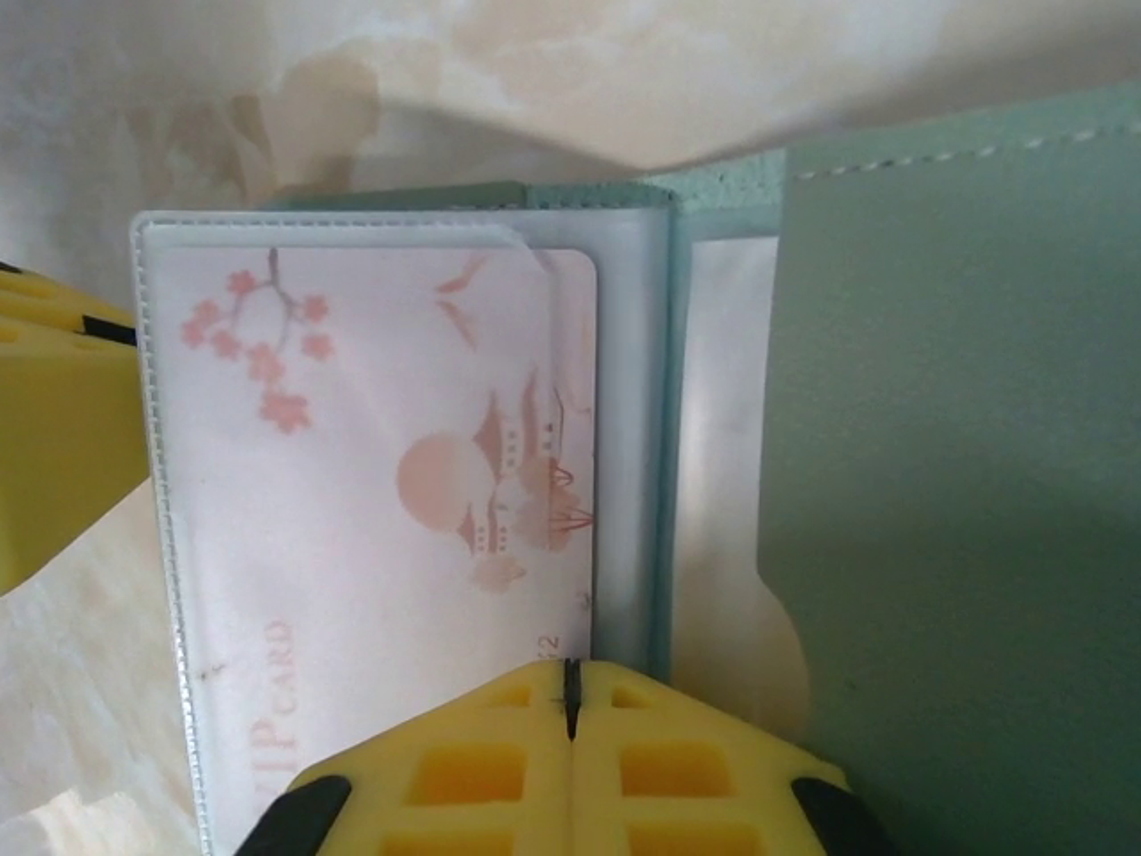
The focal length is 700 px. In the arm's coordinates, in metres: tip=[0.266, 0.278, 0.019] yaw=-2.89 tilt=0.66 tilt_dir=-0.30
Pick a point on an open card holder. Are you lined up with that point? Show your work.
Open card holder: pixel (961, 446)
Where the gripper would land if it went straight down: (610, 673)
Gap right in the image ~ 0.044 m
Gap up in the image ~ 0.038 m
Image right, in the arm's axes = (cos(yaw), sin(yaw)) = (cos(-2.89), sin(-2.89)) = (-0.969, -0.249)
Image up, in the arm's axes = (-sin(yaw), cos(yaw)) = (0.249, -0.969)
Move = gap right * image right + gap up * image up = 0.044 * (-0.969, -0.249) + 0.038 * (0.249, -0.969) = (-0.033, -0.048) m
Target = tip + move = (0.266, 0.278) + (-0.033, -0.048) = (0.233, 0.230) m
Length of the move = sqrt((-0.033)**2 + (-0.048)**2) = 0.058 m
Lined up (within 0.02 m)? 0.058 >= 0.02, so no
